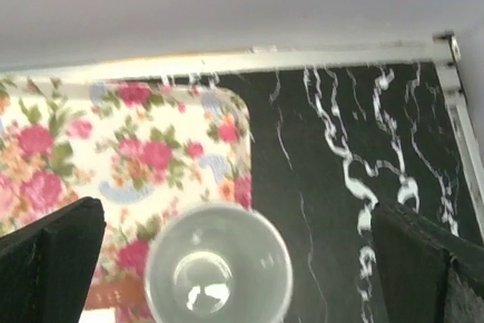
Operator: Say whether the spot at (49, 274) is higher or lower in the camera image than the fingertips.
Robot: lower
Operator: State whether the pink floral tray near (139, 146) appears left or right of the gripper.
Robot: left
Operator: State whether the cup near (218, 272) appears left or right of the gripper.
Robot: left
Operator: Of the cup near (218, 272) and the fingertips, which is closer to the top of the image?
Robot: the fingertips
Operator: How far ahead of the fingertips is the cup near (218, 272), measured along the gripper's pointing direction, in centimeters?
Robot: 7.7 centimeters
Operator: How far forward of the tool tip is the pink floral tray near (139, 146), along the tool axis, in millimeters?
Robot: 166 millimeters
